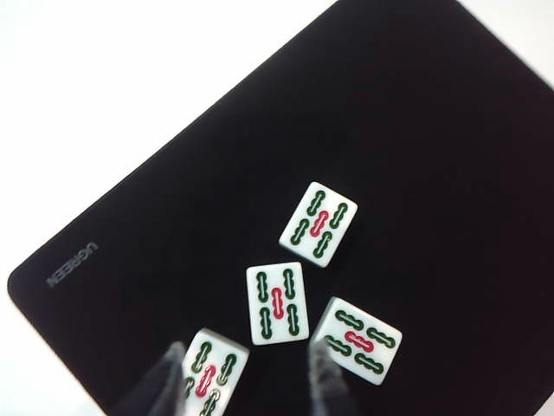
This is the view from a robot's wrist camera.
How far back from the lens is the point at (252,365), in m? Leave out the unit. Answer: 0.246
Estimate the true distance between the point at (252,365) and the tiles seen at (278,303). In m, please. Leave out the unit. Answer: 0.047
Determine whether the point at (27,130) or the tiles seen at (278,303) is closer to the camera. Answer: tiles seen at (278,303)
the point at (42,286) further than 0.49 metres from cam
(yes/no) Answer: no
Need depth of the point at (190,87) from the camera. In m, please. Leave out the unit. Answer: 0.282
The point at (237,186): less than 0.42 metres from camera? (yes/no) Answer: yes
